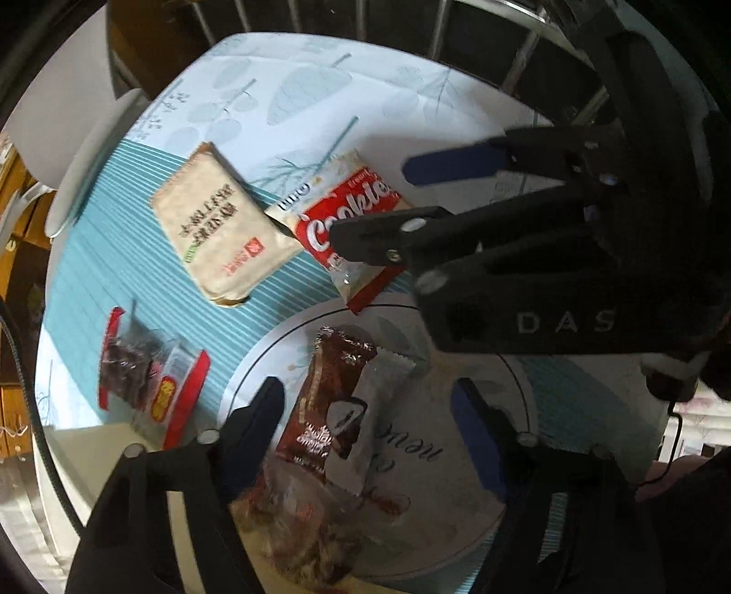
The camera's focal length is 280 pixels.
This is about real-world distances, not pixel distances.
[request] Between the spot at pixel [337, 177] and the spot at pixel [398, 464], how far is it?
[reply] 16.9 cm
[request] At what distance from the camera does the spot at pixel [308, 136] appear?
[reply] 16.9 cm
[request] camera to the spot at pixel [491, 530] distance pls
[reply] 13.6 cm
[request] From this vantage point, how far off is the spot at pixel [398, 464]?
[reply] 14.4 cm
